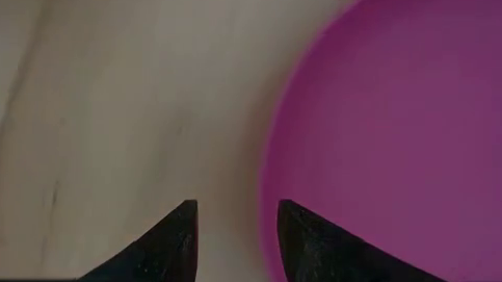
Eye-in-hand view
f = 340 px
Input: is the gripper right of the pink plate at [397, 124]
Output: no
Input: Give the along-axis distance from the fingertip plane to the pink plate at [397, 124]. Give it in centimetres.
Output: 6
